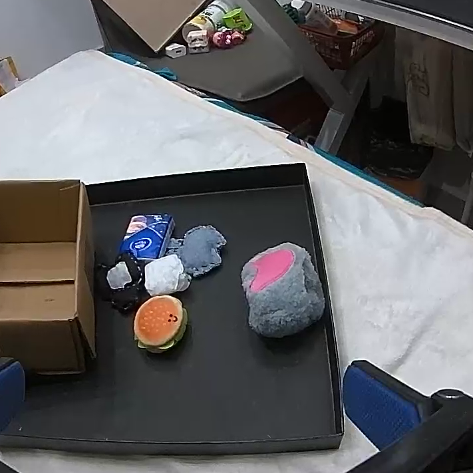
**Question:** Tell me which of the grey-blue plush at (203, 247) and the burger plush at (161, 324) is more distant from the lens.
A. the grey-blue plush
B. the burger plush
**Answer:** A. the grey-blue plush

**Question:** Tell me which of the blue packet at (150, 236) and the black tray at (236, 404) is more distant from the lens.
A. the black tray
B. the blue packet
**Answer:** B. the blue packet

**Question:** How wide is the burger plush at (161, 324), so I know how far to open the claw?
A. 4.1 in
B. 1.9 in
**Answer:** B. 1.9 in

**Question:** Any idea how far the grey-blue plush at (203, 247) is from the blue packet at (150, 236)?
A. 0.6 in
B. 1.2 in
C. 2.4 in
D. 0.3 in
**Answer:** C. 2.4 in

